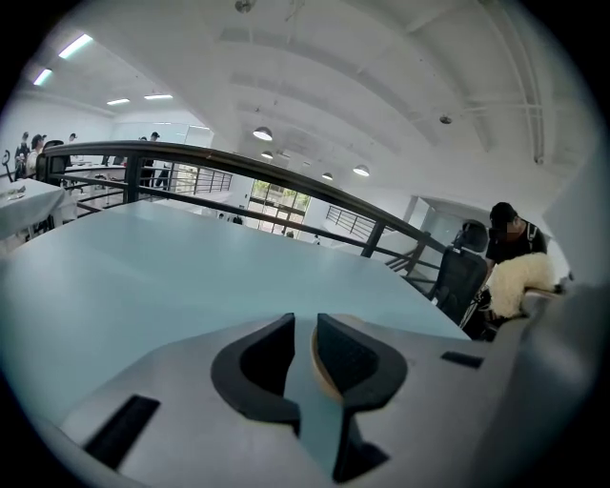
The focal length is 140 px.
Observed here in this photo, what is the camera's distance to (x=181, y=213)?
0.464 metres

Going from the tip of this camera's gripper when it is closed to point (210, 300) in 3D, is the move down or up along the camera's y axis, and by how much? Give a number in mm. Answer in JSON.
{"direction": "down", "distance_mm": 38}

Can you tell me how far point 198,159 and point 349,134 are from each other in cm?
507.4

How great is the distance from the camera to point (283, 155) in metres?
5.768

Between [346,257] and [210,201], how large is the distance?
69.2cm

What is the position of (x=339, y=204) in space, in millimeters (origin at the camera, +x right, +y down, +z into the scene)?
(188, -204, 724)

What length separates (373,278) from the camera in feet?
1.636

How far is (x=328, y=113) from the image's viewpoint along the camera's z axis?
330.3 centimetres

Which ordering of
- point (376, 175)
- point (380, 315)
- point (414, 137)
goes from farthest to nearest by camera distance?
point (376, 175) > point (414, 137) > point (380, 315)

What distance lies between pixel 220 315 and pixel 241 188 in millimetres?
7627

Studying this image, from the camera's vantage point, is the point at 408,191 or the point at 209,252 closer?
the point at 209,252

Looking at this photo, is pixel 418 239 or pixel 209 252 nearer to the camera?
pixel 209 252

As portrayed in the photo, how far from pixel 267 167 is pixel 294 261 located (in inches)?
17.04

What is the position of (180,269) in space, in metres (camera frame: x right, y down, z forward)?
(-0.240, 0.050, 0.230)

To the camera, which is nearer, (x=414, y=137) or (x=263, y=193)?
(x=414, y=137)

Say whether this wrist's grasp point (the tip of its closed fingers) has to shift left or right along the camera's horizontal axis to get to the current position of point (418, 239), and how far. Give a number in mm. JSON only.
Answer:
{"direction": "right", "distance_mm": 928}

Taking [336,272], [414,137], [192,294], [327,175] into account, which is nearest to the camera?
[192,294]

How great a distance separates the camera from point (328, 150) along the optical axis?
197.86 inches

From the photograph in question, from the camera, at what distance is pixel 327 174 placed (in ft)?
20.894

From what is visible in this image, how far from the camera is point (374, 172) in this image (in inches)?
196.31

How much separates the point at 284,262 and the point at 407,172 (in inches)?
210.23

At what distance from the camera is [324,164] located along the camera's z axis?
6.049 metres

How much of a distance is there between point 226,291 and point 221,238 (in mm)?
231

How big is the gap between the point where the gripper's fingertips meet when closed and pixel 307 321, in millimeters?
146

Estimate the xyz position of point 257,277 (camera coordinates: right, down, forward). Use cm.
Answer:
(-9.9, 7.5, 30.0)

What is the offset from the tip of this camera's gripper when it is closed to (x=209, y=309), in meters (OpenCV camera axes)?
(-0.150, 0.046, 0.073)

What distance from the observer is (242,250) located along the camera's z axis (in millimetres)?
387
